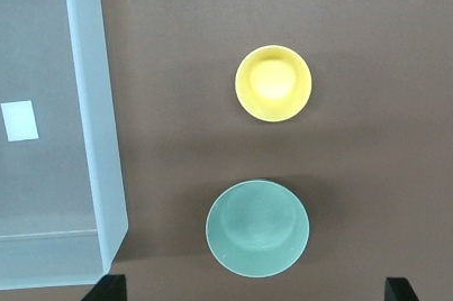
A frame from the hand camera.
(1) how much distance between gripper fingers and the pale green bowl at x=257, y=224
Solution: 39 centimeters.
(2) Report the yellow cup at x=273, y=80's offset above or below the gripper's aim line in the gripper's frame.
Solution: 8 centimeters up.
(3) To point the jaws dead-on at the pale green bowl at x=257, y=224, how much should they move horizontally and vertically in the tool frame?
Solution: 3 centimeters to the left, then 10 centimeters down.
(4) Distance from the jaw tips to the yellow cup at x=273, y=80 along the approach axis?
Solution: 35 centimeters.
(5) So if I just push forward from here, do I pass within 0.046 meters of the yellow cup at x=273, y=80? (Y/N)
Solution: N.
